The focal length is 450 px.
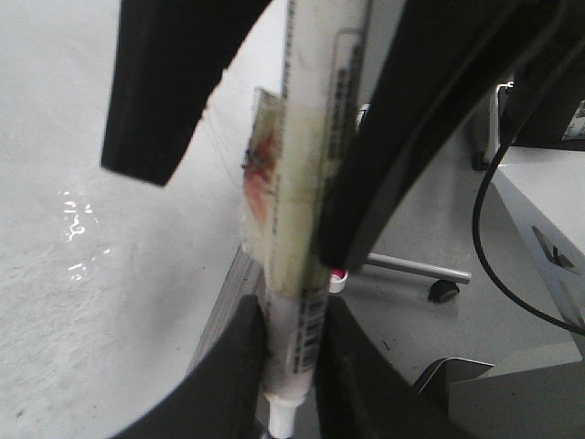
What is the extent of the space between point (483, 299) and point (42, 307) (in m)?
1.21

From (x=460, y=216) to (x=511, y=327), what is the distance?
32.6cm

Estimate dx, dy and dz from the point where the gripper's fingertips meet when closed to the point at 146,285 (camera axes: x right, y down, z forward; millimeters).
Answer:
(-75, 11, 117)

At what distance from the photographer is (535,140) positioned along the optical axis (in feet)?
1.40

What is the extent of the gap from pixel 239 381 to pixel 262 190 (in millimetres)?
38

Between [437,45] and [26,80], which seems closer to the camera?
[437,45]

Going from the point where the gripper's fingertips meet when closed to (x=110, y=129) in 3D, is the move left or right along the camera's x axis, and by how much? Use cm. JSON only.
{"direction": "left", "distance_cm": 3.8}

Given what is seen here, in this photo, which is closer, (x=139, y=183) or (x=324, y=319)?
(x=324, y=319)

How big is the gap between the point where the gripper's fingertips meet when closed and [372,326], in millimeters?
1083

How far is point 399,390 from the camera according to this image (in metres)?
0.07

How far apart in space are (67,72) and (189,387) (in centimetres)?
21.0

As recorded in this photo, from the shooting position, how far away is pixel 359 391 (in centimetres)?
7.3

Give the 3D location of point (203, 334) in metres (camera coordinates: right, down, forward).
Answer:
(-0.049, 0.073, 0.247)

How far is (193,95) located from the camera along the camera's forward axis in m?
0.10

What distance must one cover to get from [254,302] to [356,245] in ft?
0.11

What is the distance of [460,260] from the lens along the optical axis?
4.108 ft

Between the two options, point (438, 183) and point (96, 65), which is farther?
point (438, 183)

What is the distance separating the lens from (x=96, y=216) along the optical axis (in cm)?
22.5

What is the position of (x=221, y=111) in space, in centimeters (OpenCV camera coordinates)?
(-4.7, -5.9, 29.4)

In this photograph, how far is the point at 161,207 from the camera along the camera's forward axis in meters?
0.25

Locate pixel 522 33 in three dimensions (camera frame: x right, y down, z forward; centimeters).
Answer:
(3.9, -2.8, 7.7)

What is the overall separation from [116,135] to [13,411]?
15.6cm

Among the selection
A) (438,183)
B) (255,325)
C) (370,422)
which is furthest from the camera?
(438,183)

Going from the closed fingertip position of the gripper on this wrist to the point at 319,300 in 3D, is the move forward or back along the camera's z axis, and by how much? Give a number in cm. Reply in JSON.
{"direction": "back", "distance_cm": 2.1}

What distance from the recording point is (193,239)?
25.7 cm

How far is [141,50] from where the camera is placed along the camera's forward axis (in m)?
0.09

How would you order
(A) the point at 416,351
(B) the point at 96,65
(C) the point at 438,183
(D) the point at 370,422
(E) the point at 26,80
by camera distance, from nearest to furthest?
(D) the point at 370,422, (E) the point at 26,80, (B) the point at 96,65, (A) the point at 416,351, (C) the point at 438,183
